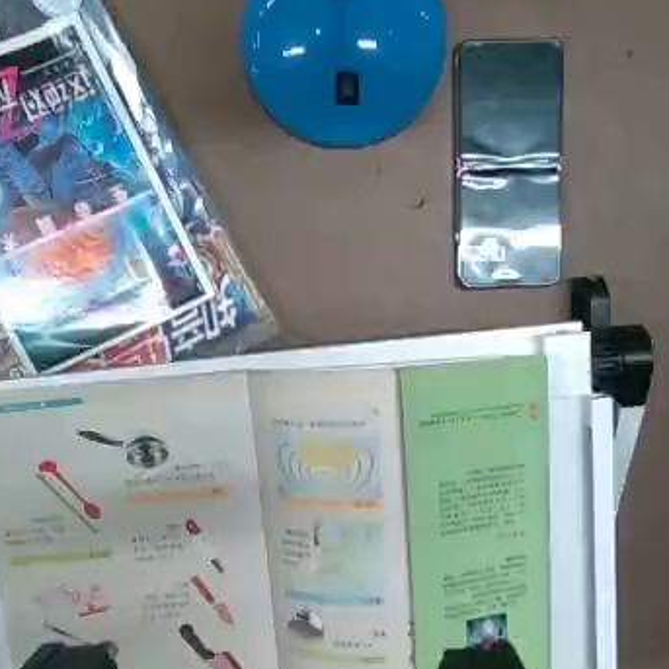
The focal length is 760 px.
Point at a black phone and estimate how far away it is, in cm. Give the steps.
Position in the image: (508, 155)
Endpoints: (508, 41), (508, 287)
Span in the image = 287 − 41 = 246 px
Real span ≈ 16.6 cm
Depth = focal length × real span ÷ span in the image = 760 × 16.6 ÷ 246 = 51.3 cm
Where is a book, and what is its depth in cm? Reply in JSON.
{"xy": [283, 535], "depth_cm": 44.0}
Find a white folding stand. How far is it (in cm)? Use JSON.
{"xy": [586, 535], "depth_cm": 46.6}
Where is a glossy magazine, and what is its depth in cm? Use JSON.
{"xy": [30, 155], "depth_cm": 50.4}
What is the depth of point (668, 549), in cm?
59.6
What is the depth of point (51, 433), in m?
0.438
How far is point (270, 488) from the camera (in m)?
0.441
